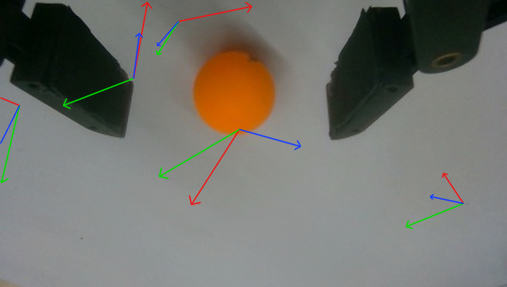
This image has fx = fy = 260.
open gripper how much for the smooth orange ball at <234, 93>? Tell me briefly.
I'd put it at 4.0 cm.

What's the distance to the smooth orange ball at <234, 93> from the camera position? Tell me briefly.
About 12.0 cm.

